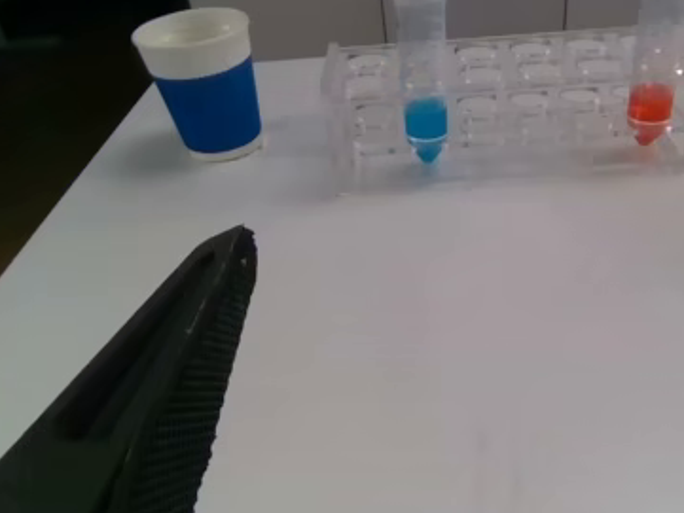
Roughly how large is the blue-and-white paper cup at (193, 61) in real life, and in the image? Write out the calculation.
True size ~ 10.8 cm
Opposite edges: (187, 10), (206, 158)
Apparent size = sqrt((206 - 187)**2 + (158 - 10)**2) = 149 px
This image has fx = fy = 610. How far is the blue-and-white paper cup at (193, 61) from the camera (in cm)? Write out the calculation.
Distance = focal length * true size / apparent size = 610 * 10.8 / 149 = 44.2 cm
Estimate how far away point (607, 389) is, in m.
0.277
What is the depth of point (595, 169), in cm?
41.7
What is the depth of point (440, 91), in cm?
38.6
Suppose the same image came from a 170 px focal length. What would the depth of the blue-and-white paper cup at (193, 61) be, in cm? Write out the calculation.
Distance = focal length * true size / apparent size = 170 * 10.8 / 149 = 12.3 cm
